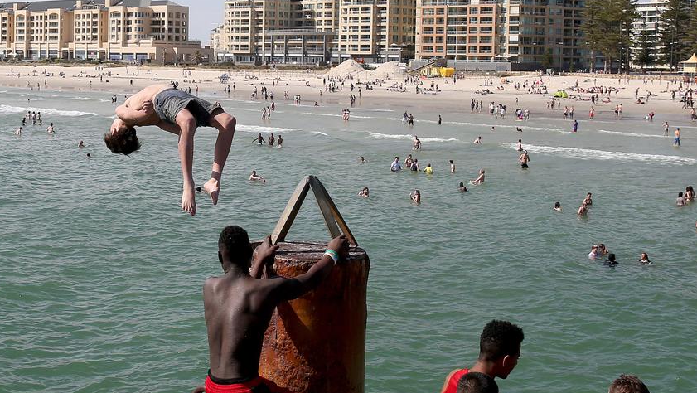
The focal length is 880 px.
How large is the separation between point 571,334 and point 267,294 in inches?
497

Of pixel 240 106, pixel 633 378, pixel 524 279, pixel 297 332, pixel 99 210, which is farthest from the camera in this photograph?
pixel 240 106

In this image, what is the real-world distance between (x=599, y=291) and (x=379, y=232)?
24.7 ft

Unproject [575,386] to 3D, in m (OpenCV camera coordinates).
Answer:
(3.42, 2.87, 13.33)

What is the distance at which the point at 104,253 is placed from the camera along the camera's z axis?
21.5 metres

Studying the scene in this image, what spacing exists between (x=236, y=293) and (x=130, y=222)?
882 inches

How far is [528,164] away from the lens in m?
39.5

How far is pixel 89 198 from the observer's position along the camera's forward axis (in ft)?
98.1

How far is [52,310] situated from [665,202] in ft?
71.1

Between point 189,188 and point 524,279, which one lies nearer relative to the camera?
point 189,188

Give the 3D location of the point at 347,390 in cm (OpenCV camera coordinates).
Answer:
(0, 98, 446)

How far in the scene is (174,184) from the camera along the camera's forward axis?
112 feet

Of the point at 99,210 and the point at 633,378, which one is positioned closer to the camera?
the point at 633,378

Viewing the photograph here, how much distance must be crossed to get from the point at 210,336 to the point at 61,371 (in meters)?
10.4

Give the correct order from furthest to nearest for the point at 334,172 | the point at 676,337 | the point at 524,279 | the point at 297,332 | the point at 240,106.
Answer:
the point at 240,106, the point at 334,172, the point at 524,279, the point at 676,337, the point at 297,332

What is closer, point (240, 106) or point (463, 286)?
point (463, 286)

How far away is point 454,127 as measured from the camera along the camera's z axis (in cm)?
5785

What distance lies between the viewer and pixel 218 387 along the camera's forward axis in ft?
13.3

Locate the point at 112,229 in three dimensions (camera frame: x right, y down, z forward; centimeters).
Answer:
(-659, 91, 2461)

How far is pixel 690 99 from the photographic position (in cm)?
6837

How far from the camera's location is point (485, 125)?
58808mm

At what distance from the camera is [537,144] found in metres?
48.4

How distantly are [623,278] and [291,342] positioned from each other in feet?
54.9
